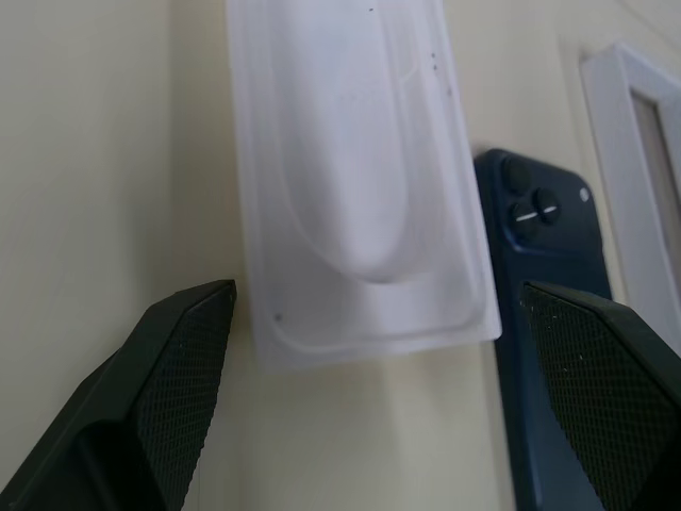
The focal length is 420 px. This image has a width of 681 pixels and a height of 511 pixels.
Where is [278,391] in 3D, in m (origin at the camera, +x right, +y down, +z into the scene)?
(-0.015, 0.032, 0.100)

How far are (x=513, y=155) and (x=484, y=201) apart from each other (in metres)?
0.027

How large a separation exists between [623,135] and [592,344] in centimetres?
19.9

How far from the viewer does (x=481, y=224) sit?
0.510 ft

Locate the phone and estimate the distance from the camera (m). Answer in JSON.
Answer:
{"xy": [553, 260], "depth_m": 0.170}

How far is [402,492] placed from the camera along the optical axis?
11.8 centimetres

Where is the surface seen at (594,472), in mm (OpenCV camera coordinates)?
(44, 38, 72)

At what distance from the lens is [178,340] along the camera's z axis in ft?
0.223

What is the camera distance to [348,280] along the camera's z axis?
119 millimetres

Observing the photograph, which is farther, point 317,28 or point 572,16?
point 572,16

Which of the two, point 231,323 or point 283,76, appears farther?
point 283,76

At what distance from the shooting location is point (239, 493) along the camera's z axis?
0.291ft

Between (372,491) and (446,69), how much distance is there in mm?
150

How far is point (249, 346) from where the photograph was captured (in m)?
0.098

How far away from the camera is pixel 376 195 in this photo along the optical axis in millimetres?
135

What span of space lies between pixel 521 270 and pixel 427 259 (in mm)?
42

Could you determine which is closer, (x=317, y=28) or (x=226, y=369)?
(x=226, y=369)

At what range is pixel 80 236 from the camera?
3.53 inches
